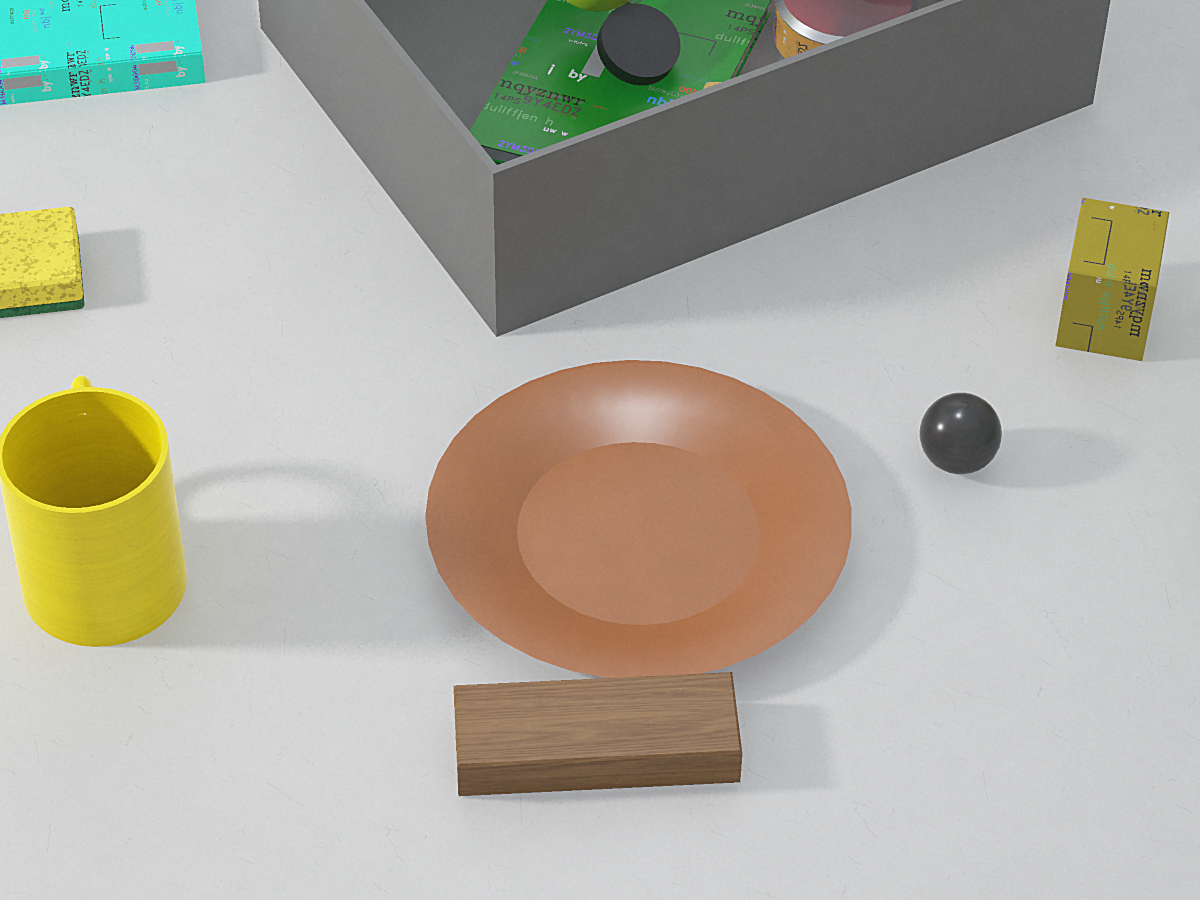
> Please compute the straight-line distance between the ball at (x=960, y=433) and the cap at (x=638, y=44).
roughly 0.35 meters
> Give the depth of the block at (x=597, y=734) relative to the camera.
roughly 1.46 meters
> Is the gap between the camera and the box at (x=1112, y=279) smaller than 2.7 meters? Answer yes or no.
yes
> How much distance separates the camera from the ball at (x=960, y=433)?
roughly 1.58 meters
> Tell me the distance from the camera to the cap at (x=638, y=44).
roughly 1.79 meters
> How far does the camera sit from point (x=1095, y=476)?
roughly 1.61 meters
